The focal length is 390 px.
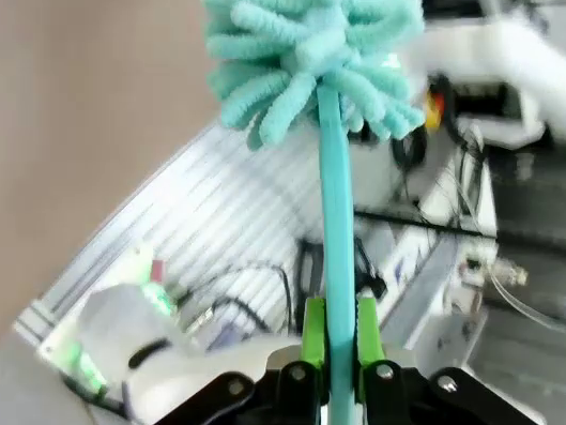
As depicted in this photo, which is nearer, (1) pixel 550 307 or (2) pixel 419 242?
(2) pixel 419 242

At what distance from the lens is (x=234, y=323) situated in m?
0.705

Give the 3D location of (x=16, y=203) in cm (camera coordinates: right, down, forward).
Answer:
(-27.4, -1.0, 33.3)

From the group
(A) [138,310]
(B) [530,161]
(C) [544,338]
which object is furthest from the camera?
(B) [530,161]

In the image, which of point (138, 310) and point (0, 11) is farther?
point (138, 310)

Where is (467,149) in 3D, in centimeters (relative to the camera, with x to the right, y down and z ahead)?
(55.1, -19.2, 106.6)

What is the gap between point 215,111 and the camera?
0.477m

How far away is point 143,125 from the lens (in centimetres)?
41.8

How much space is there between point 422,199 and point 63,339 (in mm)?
856

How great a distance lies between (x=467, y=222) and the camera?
108.2 cm

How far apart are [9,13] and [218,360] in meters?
0.423

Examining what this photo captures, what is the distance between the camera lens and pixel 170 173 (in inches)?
23.67

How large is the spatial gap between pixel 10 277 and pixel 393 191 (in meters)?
0.901

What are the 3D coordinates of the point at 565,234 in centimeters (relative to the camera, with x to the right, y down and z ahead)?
(222.4, 16.8, 248.8)

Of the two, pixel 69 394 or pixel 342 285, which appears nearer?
pixel 342 285

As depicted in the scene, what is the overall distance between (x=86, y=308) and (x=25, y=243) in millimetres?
203

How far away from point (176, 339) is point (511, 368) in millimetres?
2400

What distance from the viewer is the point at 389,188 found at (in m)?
1.000

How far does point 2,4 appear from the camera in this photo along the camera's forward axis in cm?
28.0

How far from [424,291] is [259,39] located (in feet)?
3.201

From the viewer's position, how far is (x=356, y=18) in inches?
4.94

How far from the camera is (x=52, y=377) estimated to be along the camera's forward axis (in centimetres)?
50.1

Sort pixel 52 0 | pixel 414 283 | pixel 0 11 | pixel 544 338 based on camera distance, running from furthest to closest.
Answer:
pixel 544 338 > pixel 414 283 > pixel 52 0 > pixel 0 11
